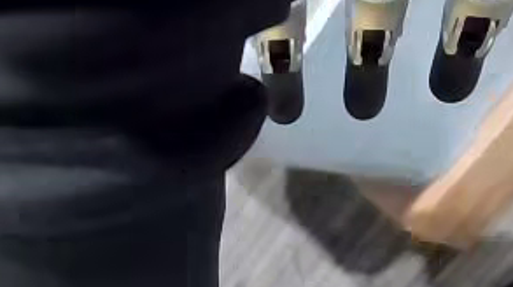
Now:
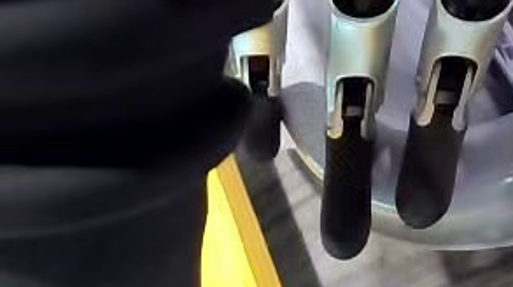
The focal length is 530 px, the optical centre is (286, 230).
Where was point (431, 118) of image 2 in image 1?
moved
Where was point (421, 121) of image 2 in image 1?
moved
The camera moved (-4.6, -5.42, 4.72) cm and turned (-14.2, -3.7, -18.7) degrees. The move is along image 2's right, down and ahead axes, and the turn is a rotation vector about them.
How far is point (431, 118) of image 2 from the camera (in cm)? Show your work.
Match in image 1: it moved, so can't triangulate
Depth: about 11.9 cm
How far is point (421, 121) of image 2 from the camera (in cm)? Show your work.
Match in image 1: it moved, so can't triangulate
Depth: about 12.0 cm
